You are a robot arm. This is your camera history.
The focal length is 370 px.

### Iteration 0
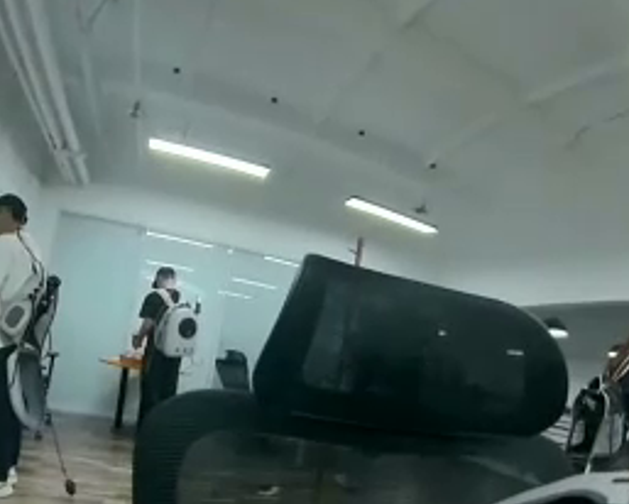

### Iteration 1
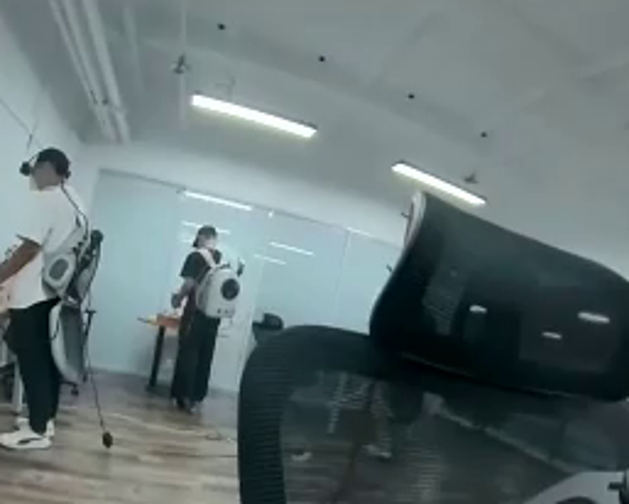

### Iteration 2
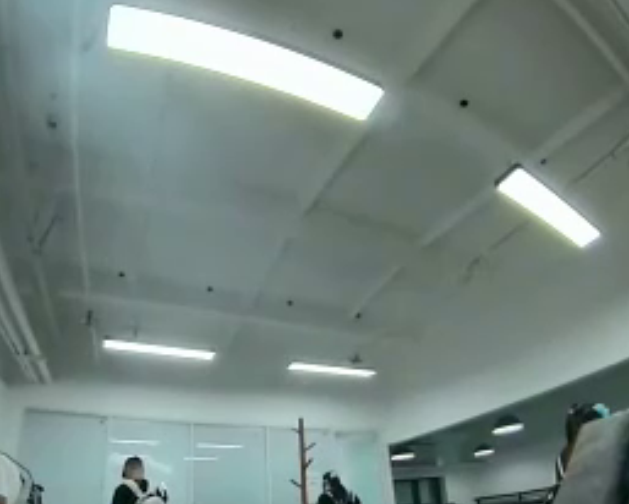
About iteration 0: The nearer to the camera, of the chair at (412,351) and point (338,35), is the chair at (412,351).
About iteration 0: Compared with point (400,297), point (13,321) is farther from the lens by 1.13 m.
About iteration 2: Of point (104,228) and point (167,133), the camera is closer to point (167,133).
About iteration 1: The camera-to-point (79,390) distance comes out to 2.68 m.
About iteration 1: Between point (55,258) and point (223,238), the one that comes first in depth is point (55,258).
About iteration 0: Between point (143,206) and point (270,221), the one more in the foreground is point (143,206).
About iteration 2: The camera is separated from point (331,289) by 4.57 m.
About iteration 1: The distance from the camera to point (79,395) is 2.56 m.
